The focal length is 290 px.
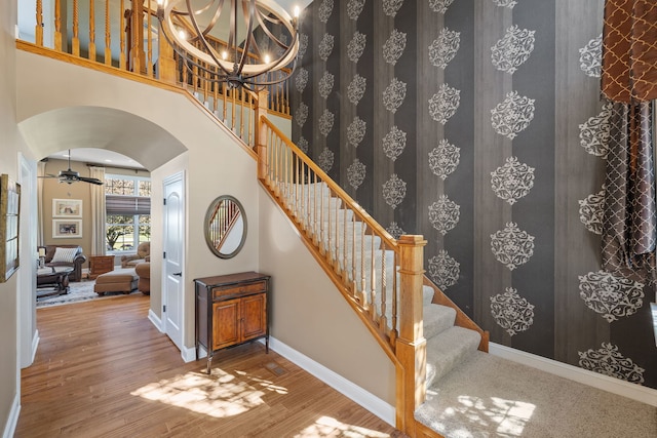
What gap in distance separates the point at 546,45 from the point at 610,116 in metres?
0.81

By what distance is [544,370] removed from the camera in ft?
8.40

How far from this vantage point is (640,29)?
1.35 metres

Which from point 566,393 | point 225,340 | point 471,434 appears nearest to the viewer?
point 471,434

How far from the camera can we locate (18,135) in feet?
8.37

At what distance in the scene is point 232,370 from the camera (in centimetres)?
294

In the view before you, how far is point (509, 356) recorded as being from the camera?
274 centimetres

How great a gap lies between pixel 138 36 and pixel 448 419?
14.7ft

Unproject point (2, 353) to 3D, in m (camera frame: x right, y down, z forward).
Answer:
(-2.02, 0.83, 1.82)

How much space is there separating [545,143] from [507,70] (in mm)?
777

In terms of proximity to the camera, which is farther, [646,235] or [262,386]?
[262,386]

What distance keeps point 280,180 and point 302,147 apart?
1.60 meters

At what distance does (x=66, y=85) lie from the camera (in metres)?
2.55

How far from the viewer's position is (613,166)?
7.19 ft

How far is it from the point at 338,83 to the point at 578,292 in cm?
374

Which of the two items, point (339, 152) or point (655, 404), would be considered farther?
point (339, 152)

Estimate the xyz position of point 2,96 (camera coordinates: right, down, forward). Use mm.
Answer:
(-1981, -743, 1783)

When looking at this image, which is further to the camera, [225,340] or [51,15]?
[51,15]

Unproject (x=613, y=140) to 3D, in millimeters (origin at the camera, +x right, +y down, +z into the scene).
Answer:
(2138, -593, 2201)

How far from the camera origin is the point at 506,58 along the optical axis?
2723 mm

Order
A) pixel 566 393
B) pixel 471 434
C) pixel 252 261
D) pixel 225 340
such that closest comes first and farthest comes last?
pixel 471 434 < pixel 566 393 < pixel 225 340 < pixel 252 261

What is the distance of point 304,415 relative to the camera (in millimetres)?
2266

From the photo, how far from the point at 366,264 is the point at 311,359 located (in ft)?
3.57
